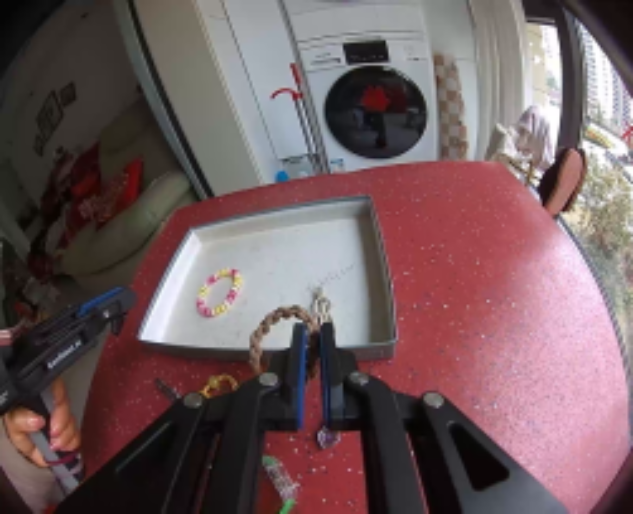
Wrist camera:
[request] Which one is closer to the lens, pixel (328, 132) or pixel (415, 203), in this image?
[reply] Pixel (415, 203)
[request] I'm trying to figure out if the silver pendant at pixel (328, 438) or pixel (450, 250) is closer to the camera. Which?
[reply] The silver pendant at pixel (328, 438)
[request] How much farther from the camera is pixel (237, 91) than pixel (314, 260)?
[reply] About 0.520 m
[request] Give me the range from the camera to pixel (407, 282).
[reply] About 0.254 m
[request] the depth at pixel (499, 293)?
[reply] About 0.212 m
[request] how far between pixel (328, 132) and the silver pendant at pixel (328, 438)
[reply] About 1.208 m
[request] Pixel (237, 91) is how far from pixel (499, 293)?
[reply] About 1.097 m
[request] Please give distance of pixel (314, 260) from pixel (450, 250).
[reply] About 0.172 m
